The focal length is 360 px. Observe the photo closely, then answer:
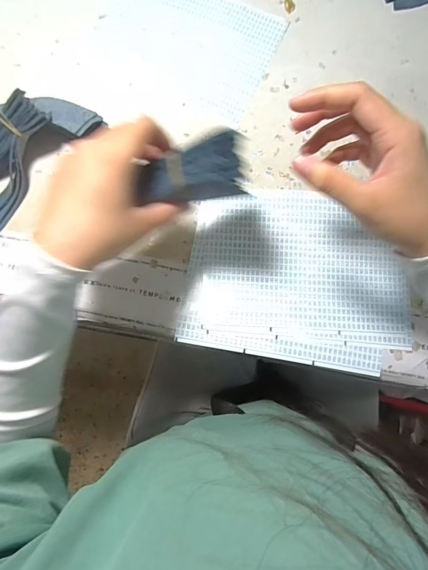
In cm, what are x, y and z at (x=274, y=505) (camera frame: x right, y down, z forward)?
(3.3, 12.1, 18.3)

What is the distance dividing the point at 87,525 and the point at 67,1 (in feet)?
1.801

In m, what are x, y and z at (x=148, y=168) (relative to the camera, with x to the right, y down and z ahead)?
(-0.047, -0.083, 0.270)

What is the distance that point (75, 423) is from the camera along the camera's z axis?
1.184m

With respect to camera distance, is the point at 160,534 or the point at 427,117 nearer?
the point at 160,534

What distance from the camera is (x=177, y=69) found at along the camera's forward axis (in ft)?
1.425

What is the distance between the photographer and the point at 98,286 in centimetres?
36.5

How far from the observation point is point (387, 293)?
0.356 meters

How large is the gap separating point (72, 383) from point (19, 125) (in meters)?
1.004

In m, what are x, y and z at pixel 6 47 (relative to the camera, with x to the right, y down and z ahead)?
(-0.239, -0.272, 0.445)

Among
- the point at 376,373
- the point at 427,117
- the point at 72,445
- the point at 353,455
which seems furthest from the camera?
the point at 72,445

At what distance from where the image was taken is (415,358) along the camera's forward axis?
0.337 meters

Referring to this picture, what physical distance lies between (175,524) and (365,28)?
54.0cm

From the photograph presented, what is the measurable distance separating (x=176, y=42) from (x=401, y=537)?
20.20 inches

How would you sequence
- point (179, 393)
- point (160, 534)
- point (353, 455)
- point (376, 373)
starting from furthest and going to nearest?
point (179, 393)
point (376, 373)
point (353, 455)
point (160, 534)

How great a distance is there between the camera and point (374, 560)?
158 millimetres

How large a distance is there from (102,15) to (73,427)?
1.138 metres

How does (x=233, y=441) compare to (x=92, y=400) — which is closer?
(x=233, y=441)

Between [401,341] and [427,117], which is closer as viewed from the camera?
[401,341]

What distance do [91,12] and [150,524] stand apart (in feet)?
1.753

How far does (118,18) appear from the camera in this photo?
0.450m

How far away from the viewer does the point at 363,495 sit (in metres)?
0.194

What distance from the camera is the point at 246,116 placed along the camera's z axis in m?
0.411
